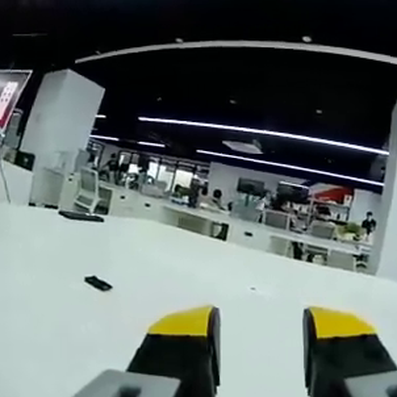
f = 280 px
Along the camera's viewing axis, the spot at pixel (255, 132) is fourteen feet out.
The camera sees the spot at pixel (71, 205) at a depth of eleven feet.
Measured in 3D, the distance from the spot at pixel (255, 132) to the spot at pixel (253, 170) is two feet.
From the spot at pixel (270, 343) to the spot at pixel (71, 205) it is twelve feet.
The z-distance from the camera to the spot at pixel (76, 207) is eleven feet.
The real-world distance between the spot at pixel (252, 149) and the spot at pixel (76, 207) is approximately nine feet.
